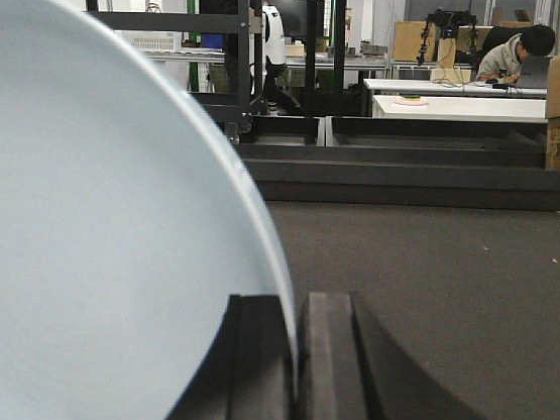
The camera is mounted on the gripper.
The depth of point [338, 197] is 97.8 cm.
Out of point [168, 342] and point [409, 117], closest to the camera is point [168, 342].
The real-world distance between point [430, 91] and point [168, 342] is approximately 282.9 cm.
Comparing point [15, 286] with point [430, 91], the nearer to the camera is point [15, 286].
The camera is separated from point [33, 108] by 13.6 cm.
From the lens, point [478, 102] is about 238.7 cm away.
